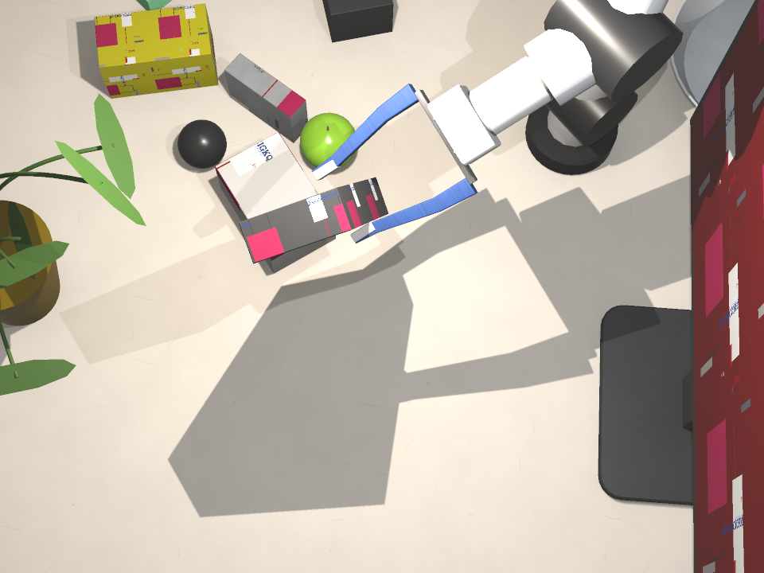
Give me the depth of the box near (313, 219). Give it in feet. Roughly is fine. Format: JSON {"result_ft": 3}
The monitor near (723, 340) — depth, in feet? Roughly is fine. Format: JSON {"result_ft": 4}
What distance is there between the monitor near (723, 340) and the spot at (281, 149), in feet? Roughly is fine. Format: JSON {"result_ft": 2}
Measure the spot at (109, 27) to the spot at (687, 241), straight line. Give it in feet. Roughly is fine. Format: JSON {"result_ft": 2}
Would you say the ball near (202, 144) sits under 9.3 ft away from the camera? Format: JSON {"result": true}
Quick sanity check: the spot at (712, 181) more than 2 ft out from the camera? Format: JSON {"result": true}
How far does the spot at (687, 241) lie from the point of view of this shot, in feet? Roughly is fine. Format: JSON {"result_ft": 5}
how far apart the spot at (712, 181) and the ball near (202, 144)
Give it in feet. Roughly is fine. Format: JSON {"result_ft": 2}
